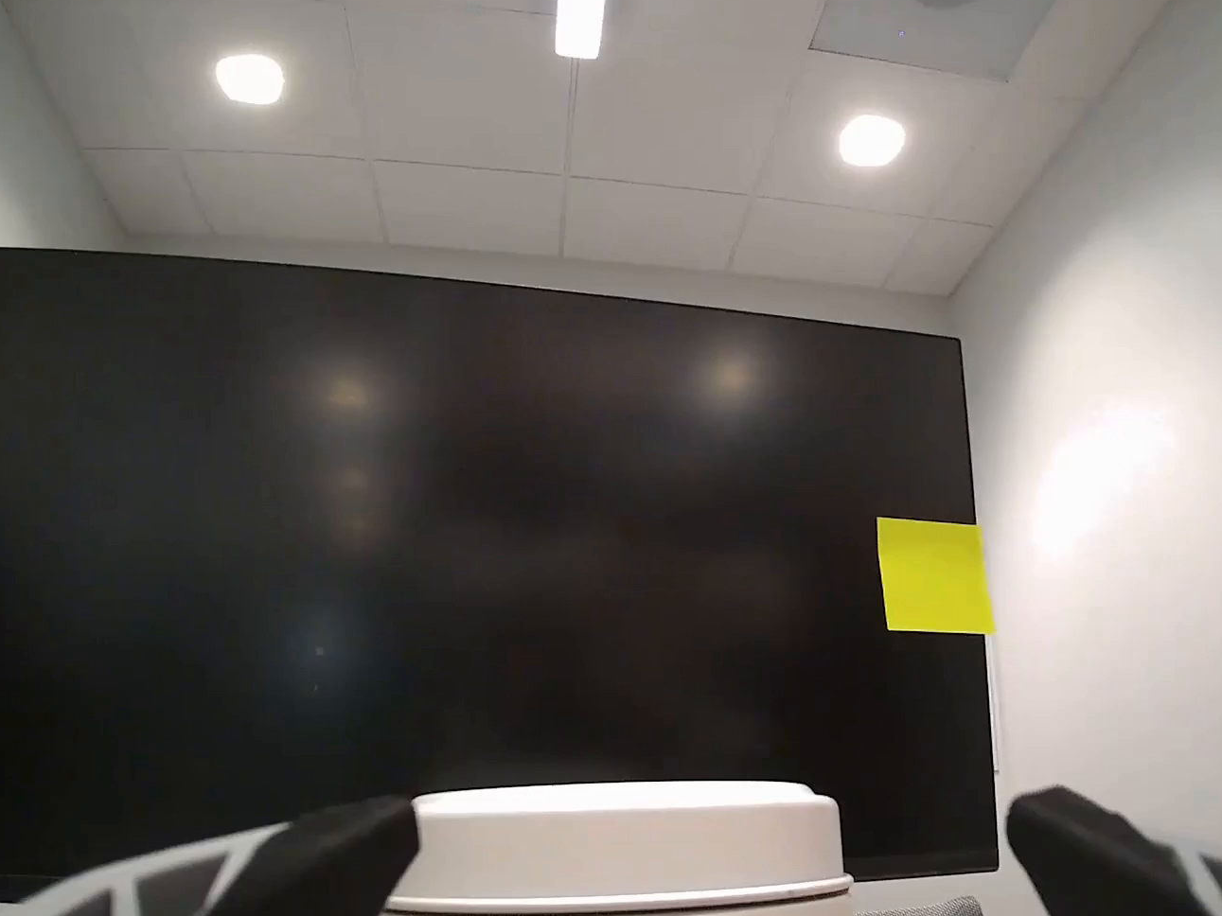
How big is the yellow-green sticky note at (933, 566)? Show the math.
Physical size ≈ 7.2 cm
Opposite edges: (931, 521), (938, 632)
Size in the image = √((938 − 931)² + (632 − 521)²) = 111 px
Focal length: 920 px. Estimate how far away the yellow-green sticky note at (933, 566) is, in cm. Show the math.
Distance from the camera = focal length × physical size ÷ size in the image = 920 × 7.2 ÷ 111 = 59.7 cm
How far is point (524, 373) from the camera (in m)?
0.542
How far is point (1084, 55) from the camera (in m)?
2.412
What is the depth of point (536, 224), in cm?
314.2
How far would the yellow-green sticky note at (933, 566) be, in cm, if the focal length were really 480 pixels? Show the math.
Distance from the camera = focal length × physical size ÷ size in the image = 480 × 7.2 ÷ 111 = 31.1 cm
